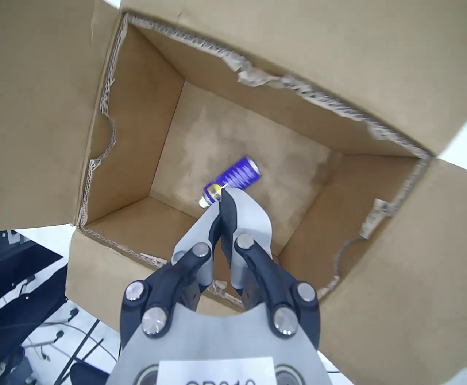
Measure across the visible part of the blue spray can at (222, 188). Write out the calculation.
True size ≈ 12.3 cm
Opposite edges: (200, 205), (256, 164)
Size in pixels = √((256 - 200)² + (205 - 164)²) = 69 px
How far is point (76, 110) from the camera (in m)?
0.157
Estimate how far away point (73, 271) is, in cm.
22.2
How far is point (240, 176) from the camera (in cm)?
27.7
